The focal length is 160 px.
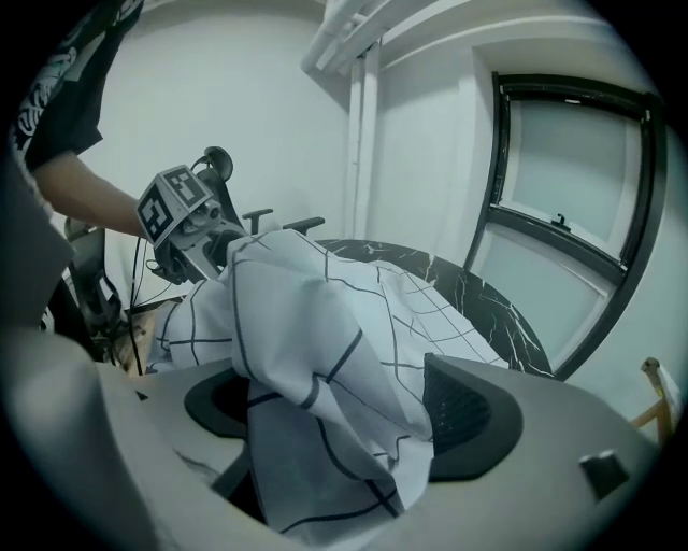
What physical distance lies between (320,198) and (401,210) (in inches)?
27.71

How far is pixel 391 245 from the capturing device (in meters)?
0.60

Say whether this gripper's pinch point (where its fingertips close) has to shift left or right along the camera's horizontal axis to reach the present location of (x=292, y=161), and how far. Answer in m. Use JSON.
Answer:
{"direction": "left", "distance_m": 0.398}

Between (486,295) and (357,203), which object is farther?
(357,203)

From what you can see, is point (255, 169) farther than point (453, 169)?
Yes

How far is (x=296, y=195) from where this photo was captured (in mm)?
1223

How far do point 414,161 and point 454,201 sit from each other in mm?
364

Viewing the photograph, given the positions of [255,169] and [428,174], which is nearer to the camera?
[428,174]

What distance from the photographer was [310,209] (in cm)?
132.7

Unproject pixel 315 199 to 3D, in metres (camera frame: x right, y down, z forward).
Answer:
(-0.253, -0.645, 1.310)

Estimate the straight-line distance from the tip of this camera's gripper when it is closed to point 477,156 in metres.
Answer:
0.99

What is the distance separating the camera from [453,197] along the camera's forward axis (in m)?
0.68

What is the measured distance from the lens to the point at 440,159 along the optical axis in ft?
2.23

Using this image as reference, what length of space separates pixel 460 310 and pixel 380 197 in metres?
1.07

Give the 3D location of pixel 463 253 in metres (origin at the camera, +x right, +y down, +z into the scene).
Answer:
(0.728, -0.130, 0.862)

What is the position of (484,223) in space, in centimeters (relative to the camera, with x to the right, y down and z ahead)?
(83.7, -30.9, 77.6)

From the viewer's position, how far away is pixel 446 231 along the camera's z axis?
77.0 cm

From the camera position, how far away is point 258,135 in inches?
34.63

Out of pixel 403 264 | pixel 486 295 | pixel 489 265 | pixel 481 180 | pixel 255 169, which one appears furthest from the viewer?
pixel 255 169

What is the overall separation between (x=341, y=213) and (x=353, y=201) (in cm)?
33.5

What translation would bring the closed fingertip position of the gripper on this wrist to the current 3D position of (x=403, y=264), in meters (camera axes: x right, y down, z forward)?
(0.184, -0.085, 0.366)

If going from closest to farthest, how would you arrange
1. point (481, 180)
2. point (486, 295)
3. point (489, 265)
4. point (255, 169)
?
point (486, 295), point (481, 180), point (489, 265), point (255, 169)

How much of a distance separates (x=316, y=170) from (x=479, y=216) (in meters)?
1.23

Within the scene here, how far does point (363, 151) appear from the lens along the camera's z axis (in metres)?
0.92

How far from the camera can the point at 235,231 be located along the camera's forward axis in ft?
0.78

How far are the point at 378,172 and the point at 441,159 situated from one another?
1.592 feet
